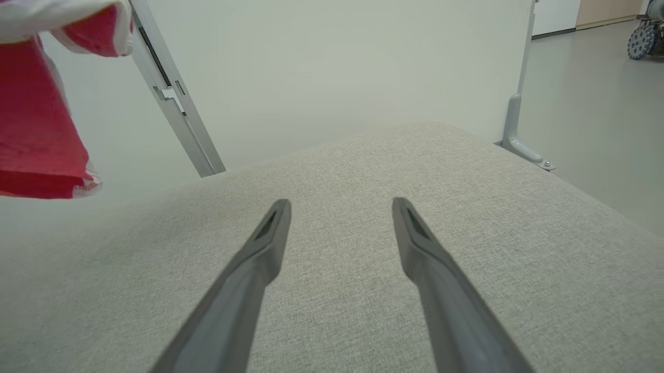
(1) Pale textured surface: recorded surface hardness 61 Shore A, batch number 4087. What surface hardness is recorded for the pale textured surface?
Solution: 61 Shore A
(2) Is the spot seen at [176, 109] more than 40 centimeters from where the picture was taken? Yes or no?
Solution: yes
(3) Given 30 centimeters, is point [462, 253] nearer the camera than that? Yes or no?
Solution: yes
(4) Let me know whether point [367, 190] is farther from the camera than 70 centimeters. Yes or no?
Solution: no
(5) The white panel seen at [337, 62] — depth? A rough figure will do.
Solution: about 66 centimeters
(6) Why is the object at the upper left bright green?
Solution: It isn't green; the object at the upper left is red with whitish edges.
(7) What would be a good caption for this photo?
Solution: A gripper reaches over a pale textured surface with a white panel behind it and something red at the upper left.
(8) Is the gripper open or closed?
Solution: It is open.
